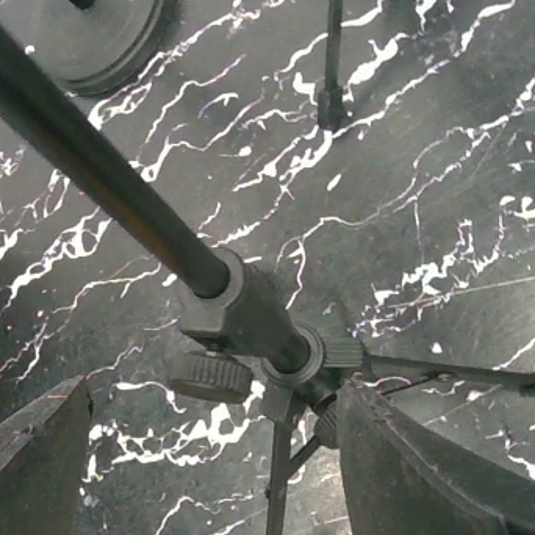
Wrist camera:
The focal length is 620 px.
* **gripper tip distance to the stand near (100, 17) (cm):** 34.1
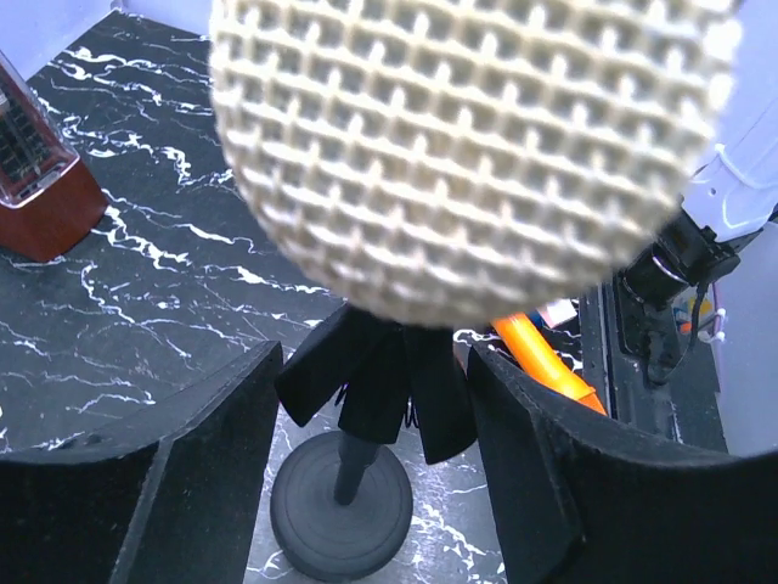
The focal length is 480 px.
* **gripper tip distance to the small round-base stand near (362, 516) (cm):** 26.5
